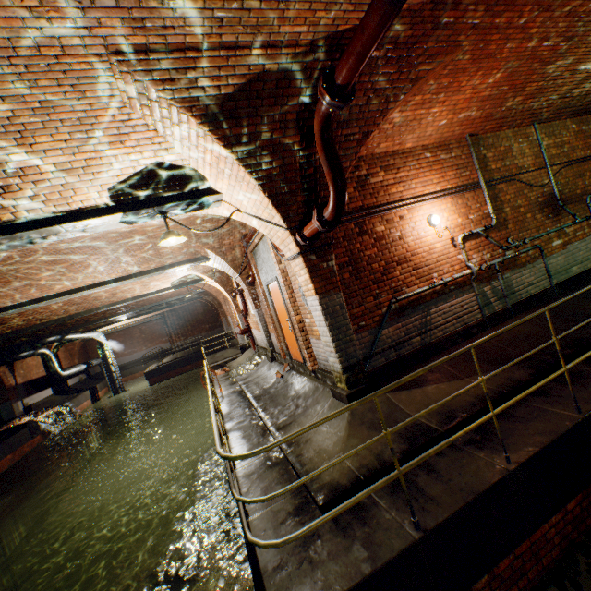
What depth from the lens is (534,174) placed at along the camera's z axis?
23.0 ft

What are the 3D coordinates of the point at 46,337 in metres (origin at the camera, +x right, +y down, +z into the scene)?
(-13.71, 2.31, 16.28)

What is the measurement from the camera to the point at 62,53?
2318 mm

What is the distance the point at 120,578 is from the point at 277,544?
1308 centimetres

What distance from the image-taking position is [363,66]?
2.61m

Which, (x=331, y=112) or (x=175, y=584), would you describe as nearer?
(x=331, y=112)

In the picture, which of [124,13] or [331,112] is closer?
[124,13]

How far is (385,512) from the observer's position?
3004 mm

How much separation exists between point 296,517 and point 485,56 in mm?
6560

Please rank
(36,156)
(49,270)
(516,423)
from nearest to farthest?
(36,156)
(516,423)
(49,270)

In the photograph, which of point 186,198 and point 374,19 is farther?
point 186,198

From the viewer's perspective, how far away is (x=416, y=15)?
3080 millimetres

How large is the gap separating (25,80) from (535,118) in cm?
928

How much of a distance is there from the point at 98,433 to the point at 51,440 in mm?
6493

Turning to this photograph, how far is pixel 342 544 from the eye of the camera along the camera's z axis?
9.23 ft

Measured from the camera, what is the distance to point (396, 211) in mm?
5695

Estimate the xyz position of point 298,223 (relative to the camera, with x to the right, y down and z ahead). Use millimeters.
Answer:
(50, -1115, 4605)

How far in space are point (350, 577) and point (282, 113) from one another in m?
4.74

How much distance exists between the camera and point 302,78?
332 cm

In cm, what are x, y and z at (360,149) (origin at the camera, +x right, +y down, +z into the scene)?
(98, -221, 447)

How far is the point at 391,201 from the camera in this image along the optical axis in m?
5.68

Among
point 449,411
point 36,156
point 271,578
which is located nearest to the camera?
point 271,578

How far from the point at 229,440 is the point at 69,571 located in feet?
40.0
